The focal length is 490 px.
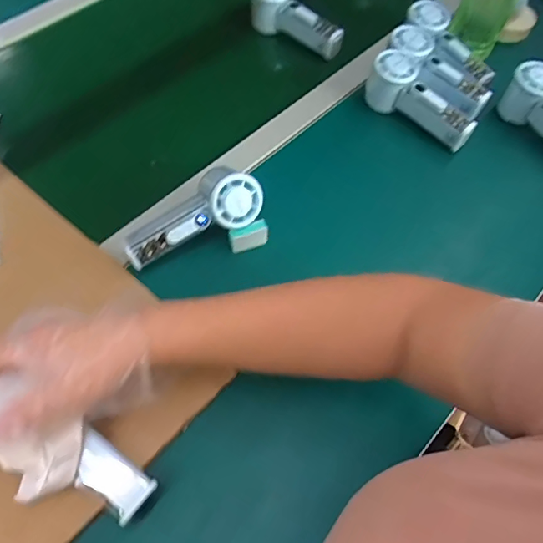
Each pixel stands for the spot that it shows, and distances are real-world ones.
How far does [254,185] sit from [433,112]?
0.27 meters

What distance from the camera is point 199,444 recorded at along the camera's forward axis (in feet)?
1.52

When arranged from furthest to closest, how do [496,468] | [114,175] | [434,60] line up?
[114,175]
[434,60]
[496,468]

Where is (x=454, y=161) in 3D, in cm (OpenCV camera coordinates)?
(26.5, -15.8, 71.6)

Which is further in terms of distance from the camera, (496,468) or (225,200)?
(225,200)

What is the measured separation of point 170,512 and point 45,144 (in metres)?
1.05

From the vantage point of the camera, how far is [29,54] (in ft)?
3.67

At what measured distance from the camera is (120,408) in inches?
13.90

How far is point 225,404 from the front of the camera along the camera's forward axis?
470mm

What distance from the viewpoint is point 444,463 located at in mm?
281

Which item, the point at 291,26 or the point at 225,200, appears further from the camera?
the point at 291,26

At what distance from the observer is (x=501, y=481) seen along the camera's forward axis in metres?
0.24

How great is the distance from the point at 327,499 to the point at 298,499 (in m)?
0.03

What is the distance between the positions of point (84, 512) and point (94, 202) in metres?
1.01

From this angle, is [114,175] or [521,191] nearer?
[521,191]

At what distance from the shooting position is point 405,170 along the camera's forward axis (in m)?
0.76

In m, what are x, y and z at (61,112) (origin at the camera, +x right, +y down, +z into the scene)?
(-0.499, -0.376, 1.169)

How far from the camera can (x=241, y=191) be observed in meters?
0.50

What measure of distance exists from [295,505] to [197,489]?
9.5 centimetres

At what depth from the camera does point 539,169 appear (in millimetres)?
694

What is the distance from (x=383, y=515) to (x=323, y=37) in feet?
2.08

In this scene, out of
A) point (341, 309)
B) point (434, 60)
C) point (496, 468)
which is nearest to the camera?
point (496, 468)

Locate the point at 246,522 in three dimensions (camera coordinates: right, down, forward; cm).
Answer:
(-2.3, 23.9, 44.9)
